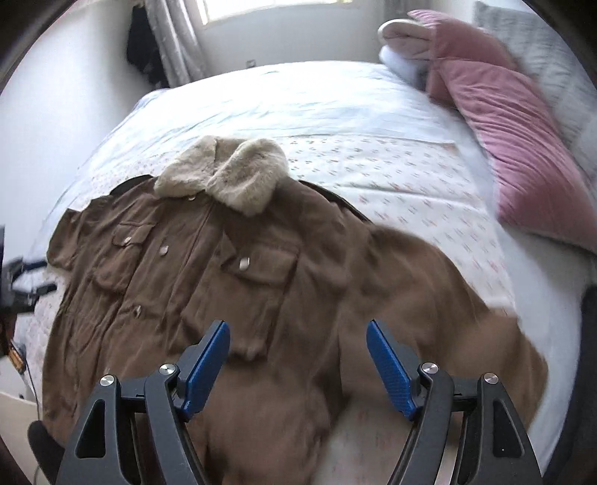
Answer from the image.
closest to cam between the surface at (130, 356) and the surface at (253, 66)? Use a full sentence.
Of the surface at (253, 66) and the surface at (130, 356), the one nearer the lens is the surface at (130, 356).
Which object has the greater depth, the surface at (171, 185) or the surface at (372, 247)? Use a full sentence.
Of the two, the surface at (171, 185) and the surface at (372, 247), the farther is the surface at (171, 185).
Roughly how far is the surface at (360, 450) from the surface at (415, 97) in the actual scene? (in mm) Use a full sentence.
The segment joining the surface at (360, 450) and the surface at (415, 97) has a length of 963 millimetres.
